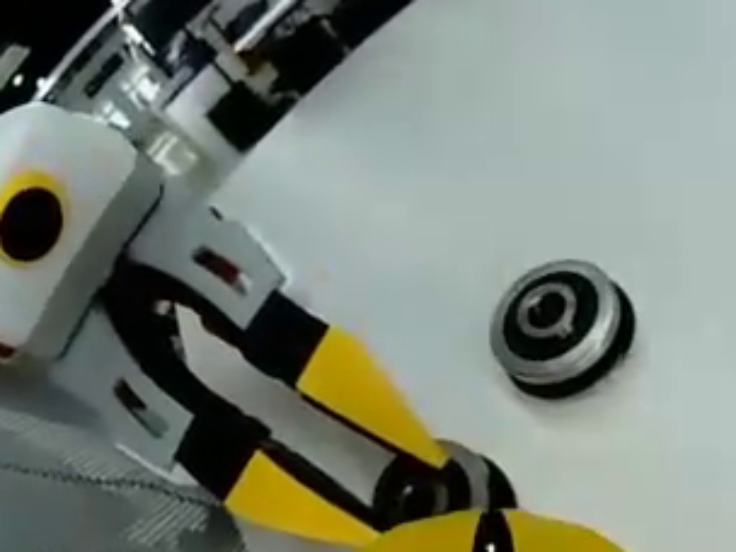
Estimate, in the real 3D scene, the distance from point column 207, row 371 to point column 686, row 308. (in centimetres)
27.3 cm

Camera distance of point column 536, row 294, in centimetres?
15.1 cm

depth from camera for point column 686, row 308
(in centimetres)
13.3 cm

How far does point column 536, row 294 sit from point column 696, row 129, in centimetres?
10.4 cm

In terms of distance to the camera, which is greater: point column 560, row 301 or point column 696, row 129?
Point column 696, row 129

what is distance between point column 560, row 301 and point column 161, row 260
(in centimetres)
12.9 cm

